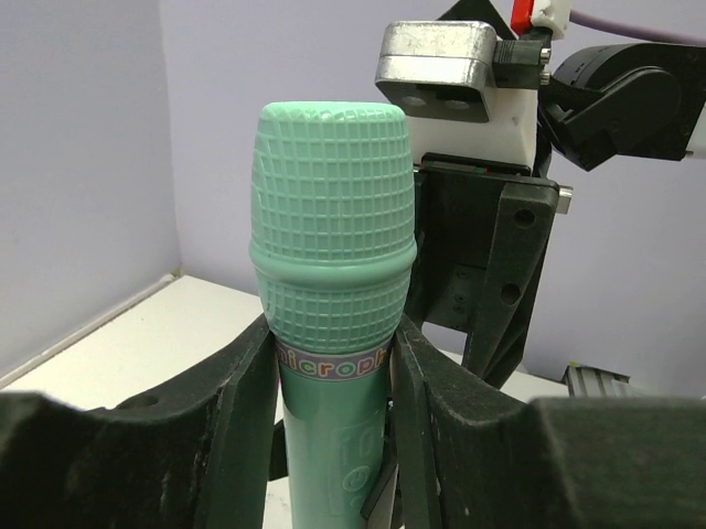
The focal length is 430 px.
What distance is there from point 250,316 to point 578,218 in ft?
1.753

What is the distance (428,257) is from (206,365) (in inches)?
5.79

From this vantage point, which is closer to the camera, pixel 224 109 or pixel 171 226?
pixel 224 109

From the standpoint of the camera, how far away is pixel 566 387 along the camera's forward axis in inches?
26.34

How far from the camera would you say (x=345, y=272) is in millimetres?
103

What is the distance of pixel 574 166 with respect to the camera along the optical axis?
1.916 feet

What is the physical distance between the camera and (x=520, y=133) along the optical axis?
18.0 centimetres

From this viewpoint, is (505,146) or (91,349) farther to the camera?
(91,349)

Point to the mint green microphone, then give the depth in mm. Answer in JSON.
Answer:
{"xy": [332, 220], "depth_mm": 99}

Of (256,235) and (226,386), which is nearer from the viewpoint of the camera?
(226,386)

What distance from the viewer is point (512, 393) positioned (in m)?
0.636

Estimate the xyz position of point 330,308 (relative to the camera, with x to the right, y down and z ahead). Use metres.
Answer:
(-0.006, 0.010, 0.108)

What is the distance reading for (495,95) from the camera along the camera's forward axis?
0.168 meters

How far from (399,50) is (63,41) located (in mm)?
567

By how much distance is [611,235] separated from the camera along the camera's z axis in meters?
0.609

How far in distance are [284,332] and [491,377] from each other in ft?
0.393

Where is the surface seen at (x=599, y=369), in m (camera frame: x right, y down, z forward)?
(0.400, 0.164, 0.703)

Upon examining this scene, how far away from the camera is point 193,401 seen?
76mm
